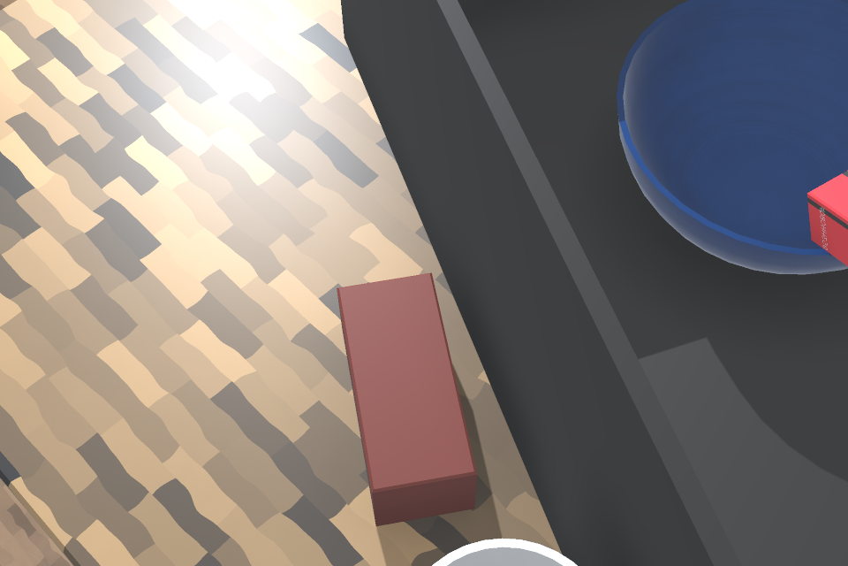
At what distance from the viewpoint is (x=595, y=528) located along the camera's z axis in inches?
16.86

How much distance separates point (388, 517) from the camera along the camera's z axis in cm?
49.6

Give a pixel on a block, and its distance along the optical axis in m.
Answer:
(406, 400), 0.490 m

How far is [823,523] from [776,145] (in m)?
0.199

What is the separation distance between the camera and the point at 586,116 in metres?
0.617

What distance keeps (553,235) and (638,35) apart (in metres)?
0.307

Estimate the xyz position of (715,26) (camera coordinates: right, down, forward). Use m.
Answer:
(0.145, -0.128, 0.589)

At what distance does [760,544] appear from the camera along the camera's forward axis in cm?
49.3

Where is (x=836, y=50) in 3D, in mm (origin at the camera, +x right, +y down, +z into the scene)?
(206, -116, 589)

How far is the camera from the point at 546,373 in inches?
17.05

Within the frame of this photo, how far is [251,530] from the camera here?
0.502 meters

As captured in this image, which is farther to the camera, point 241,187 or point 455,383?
point 241,187

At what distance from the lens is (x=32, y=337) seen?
21.77 inches

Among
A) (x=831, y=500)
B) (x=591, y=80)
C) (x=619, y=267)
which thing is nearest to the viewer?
(x=831, y=500)

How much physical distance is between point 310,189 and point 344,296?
0.099 meters

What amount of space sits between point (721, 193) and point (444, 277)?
144mm

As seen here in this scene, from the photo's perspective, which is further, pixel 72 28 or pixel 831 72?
pixel 72 28

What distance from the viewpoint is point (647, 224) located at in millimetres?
580
